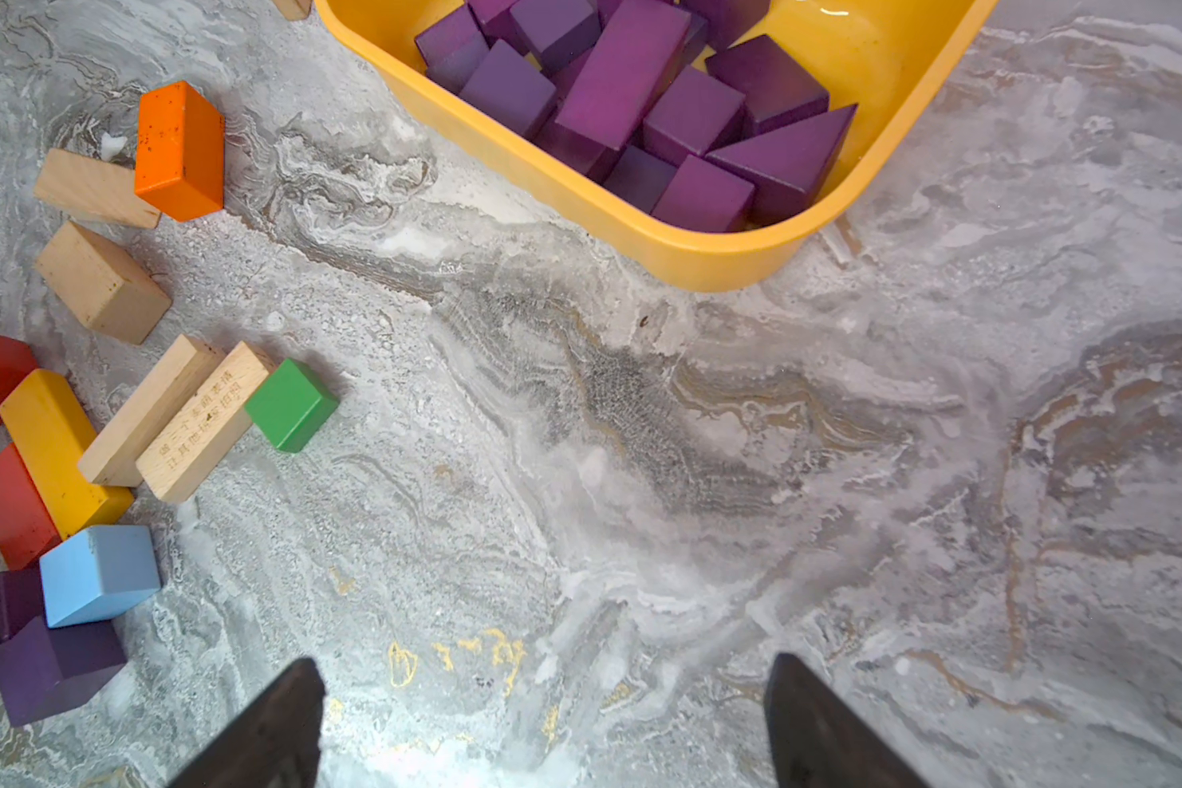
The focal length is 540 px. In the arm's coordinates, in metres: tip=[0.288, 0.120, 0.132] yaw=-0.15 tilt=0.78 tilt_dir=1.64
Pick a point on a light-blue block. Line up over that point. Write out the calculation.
Light-blue block: at (100, 578)
Going straight down, the gripper lands at: (602, 616)
Gap right in the picture ≈ -0.211 m
Gap up in the picture ≈ 0.010 m
Picture right, in the arm's axes = (cos(yaw), sin(yaw)) = (cos(-0.15), sin(-0.15)) = (0.989, -0.149)
Picture up, in the arm's axes = (-sin(yaw), cos(yaw)) = (0.149, 0.989)
Move = gap right * picture right + gap up * picture up = -0.211 * (0.989, -0.149) + 0.010 * (0.149, 0.989) = (-0.207, 0.041) m
Goal = tip + move = (0.288, 0.120) + (-0.207, 0.041) = (0.081, 0.161) m
Length of the move = sqrt((-0.207)^2 + 0.041^2) = 0.211 m
Lined up already (within 0.02 m)? 0.211 >= 0.02, so no
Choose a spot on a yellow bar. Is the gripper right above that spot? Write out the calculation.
Yellow bar: at (48, 422)
Going straight down, the gripper lands at: (602, 616)
Gap right in the picture ≈ -0.279 m
Gap up in the picture ≈ 0.079 m
Picture right, in the arm's axes = (cos(yaw), sin(yaw)) = (cos(-0.15), sin(-0.15)) = (0.989, -0.149)
Picture up, in the arm's axes = (-sin(yaw), cos(yaw)) = (0.149, 0.989)
Move = gap right * picture right + gap up * picture up = -0.279 * (0.989, -0.149) + 0.079 * (0.149, 0.989) = (-0.264, 0.120) m
Goal = tip + move = (0.288, 0.120) + (-0.264, 0.120) = (0.024, 0.240) m
Length of the move = sqrt((-0.264)^2 + 0.120^2) = 0.290 m
Lined up (within 0.02 m)? 0.290 >= 0.02, so no
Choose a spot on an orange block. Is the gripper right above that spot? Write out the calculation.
Orange block: at (180, 143)
Going straight down, the gripper lands at: (602, 616)
Gap right in the picture ≈ -0.210 m
Gap up in the picture ≈ 0.210 m
Picture right, in the arm's axes = (cos(yaw), sin(yaw)) = (cos(-0.15), sin(-0.15)) = (0.989, -0.149)
Picture up, in the arm's axes = (-sin(yaw), cos(yaw)) = (0.149, 0.989)
Move = gap right * picture right + gap up * picture up = -0.210 * (0.989, -0.149) + 0.210 * (0.149, 0.989) = (-0.176, 0.239) m
Goal = tip + move = (0.288, 0.120) + (-0.176, 0.239) = (0.112, 0.359) m
Length of the move = sqrt((-0.176)^2 + 0.239^2) = 0.297 m
Lined up (within 0.02 m)? 0.297 >= 0.02, so no
